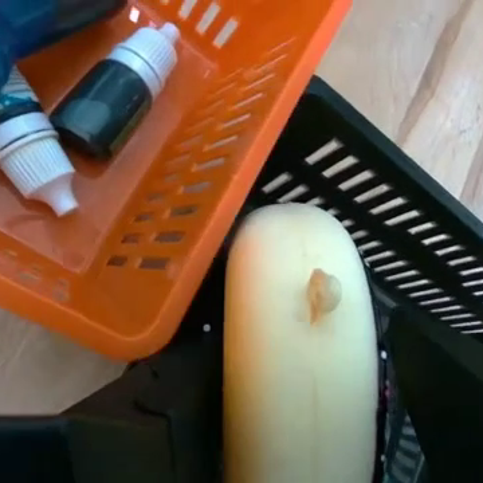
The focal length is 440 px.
> To get the small bottle at (98, 114) more centred, should the arm rotate the camera a bit left?
[A] yes
[B] no
A
> In photo terms, if a rope tied to the small bottle at (98, 114) is pulled rightwards, does the small bottle at (98, 114) move toward the centre or away from the centre?
[A] away from the centre
[B] toward the centre
B
